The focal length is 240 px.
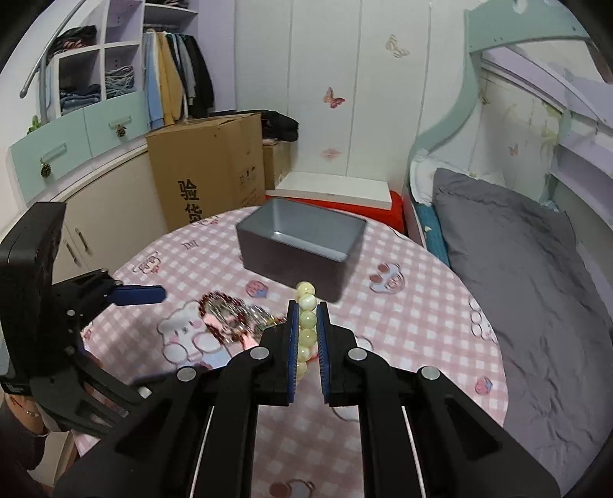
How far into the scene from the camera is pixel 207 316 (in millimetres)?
236

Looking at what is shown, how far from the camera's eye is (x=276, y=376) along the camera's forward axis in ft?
0.23

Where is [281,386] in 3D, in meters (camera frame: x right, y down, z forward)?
(-0.008, 0.044, 0.068)

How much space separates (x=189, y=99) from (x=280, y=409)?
1.43m

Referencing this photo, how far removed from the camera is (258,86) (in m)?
1.19

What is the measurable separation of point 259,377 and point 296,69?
1.50 meters

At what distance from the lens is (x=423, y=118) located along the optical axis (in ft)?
3.60

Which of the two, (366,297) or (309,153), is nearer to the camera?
(366,297)

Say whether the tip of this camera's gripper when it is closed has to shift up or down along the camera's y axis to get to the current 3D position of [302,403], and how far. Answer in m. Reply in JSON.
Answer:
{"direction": "down", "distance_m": 0.102}

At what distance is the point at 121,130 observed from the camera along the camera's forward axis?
71.9 cm

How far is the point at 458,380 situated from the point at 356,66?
1.44 m

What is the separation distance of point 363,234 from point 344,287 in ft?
0.23

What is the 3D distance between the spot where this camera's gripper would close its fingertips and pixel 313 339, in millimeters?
15

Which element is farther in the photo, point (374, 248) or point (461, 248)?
point (461, 248)

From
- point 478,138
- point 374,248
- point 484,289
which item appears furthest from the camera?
point 478,138

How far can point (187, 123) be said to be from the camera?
0.90 metres

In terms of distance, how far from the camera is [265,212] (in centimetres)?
33.4

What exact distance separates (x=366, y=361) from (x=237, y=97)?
1618 mm

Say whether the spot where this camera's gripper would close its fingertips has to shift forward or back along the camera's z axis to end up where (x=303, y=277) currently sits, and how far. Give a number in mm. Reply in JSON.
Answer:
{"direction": "forward", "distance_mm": 142}

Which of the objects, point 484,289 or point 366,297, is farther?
point 484,289

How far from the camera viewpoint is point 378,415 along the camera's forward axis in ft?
0.17

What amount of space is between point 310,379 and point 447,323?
17.9 cm

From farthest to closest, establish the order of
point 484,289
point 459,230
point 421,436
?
point 459,230
point 484,289
point 421,436

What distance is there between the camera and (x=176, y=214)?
101.3cm

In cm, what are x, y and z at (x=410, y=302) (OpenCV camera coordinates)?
(13.3, 6.7, 27.6)

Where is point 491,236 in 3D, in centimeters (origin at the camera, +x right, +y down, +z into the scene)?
(74.7, -5.3, 73.8)

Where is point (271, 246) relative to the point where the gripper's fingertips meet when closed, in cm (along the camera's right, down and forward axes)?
(-3.9, -4.0, 13.8)
